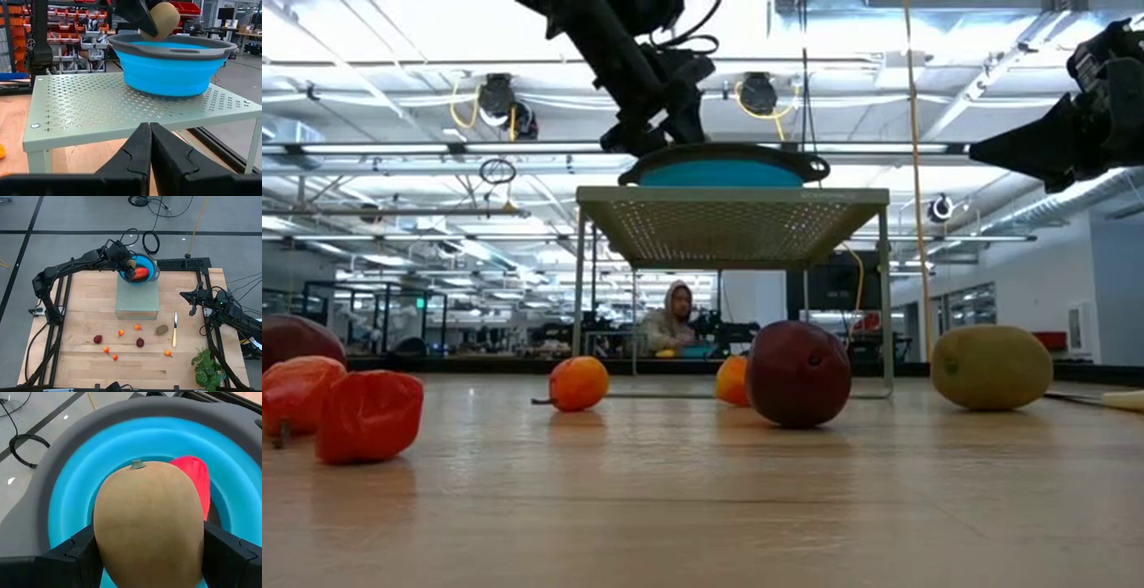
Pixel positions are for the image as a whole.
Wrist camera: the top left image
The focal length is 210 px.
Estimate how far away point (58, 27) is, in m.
2.230
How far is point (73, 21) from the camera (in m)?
2.227
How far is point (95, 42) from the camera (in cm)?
229.2
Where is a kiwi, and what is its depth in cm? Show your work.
Position in the image: (164, 17)
Edge pixels: (150, 14), (171, 32)
Size in the image = sqrt((171 - 150)**2 + (32 - 14)**2) = 28 px
Physical size ~ 4.7 cm
Distance from the camera = focal length * physical size / size in the image = 210 * 4.7 / 28 = 35.2 cm
